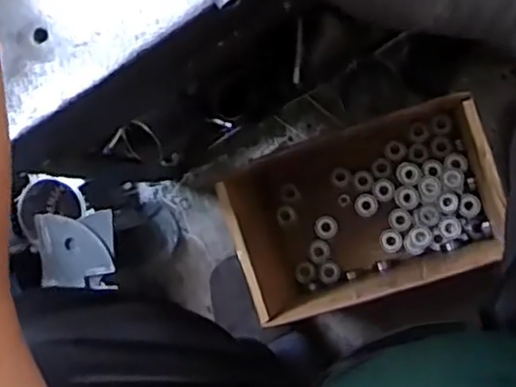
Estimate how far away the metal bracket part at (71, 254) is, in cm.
86.7
